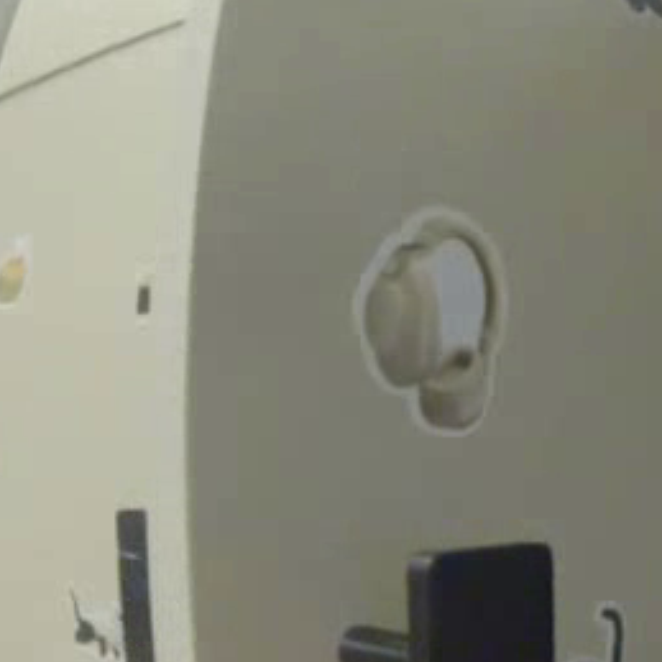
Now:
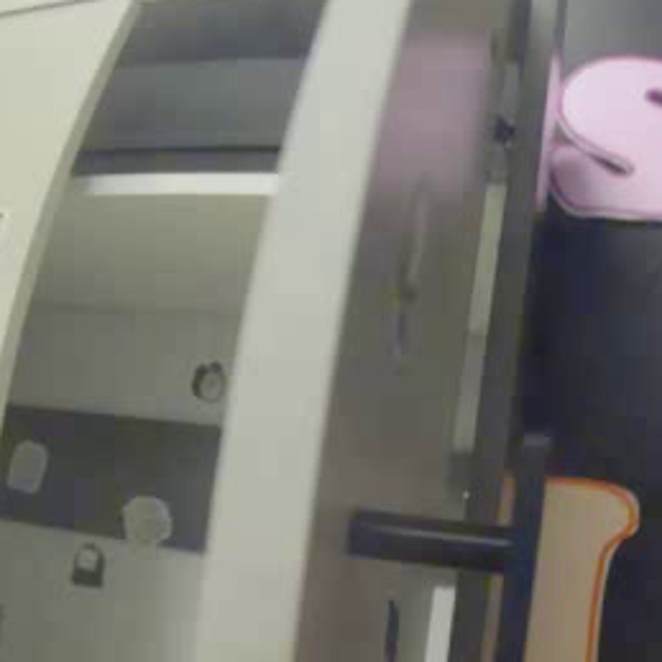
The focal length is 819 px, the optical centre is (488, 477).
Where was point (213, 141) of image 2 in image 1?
hidden
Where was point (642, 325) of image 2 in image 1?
out of view
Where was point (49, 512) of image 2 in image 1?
hidden
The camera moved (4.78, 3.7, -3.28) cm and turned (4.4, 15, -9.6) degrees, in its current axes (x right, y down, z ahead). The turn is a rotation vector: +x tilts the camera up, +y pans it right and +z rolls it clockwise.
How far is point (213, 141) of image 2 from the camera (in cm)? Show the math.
In image 1: hidden, so can't triangulate
Depth by eye ~ 65.1 cm
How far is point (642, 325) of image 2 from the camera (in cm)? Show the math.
In image 1: out of view, so can't triangulate
Depth by eye ~ 72.0 cm
